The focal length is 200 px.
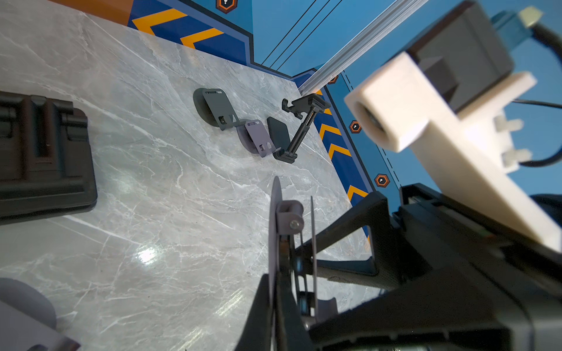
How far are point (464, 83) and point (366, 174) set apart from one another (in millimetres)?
668

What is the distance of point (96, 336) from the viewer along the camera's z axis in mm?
177

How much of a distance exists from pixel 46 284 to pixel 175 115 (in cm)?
23.6

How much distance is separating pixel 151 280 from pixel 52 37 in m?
0.303

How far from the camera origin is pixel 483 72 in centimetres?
6.6

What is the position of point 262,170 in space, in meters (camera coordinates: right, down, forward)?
(-0.026, -0.003, 0.416)

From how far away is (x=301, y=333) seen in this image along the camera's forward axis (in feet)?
0.201

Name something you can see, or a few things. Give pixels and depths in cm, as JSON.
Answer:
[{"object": "hinge", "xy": [290, 217], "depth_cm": 9.6}]

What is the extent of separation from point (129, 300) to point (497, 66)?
11.93 inches

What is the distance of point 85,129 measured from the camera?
0.217m

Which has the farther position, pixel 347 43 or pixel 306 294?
pixel 347 43

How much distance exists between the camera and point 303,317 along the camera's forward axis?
68 mm

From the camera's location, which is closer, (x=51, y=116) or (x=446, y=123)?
(x=446, y=123)

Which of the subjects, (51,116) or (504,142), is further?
(51,116)

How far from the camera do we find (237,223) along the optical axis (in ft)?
1.065

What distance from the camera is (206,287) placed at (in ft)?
0.840

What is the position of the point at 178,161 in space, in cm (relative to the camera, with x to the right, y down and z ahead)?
(-14.4, -1.5, 29.4)

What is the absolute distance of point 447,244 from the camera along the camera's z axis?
0.276ft
